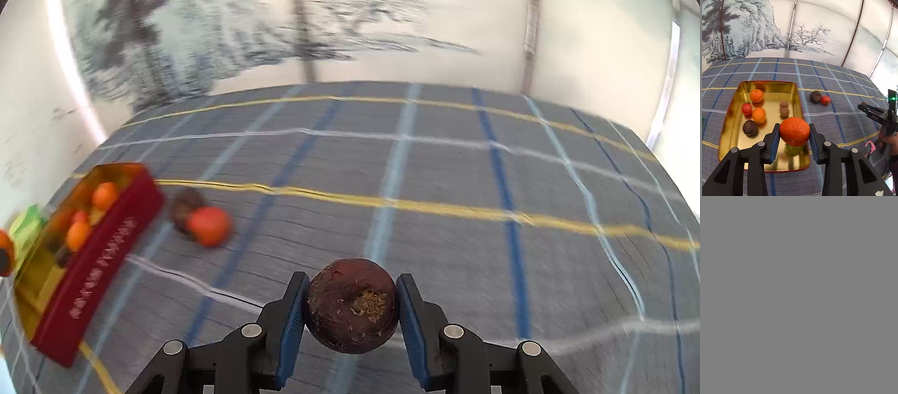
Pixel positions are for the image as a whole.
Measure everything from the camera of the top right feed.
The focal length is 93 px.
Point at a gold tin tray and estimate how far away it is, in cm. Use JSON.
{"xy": [771, 86], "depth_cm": 28.1}
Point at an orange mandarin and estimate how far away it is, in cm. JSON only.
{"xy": [795, 129], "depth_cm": 9.4}
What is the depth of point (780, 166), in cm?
16.3
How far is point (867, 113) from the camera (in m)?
0.215
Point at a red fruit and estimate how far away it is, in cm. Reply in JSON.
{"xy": [825, 100], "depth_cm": 28.8}
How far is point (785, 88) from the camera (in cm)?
29.3
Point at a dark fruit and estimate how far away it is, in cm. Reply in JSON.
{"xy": [815, 97], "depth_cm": 28.9}
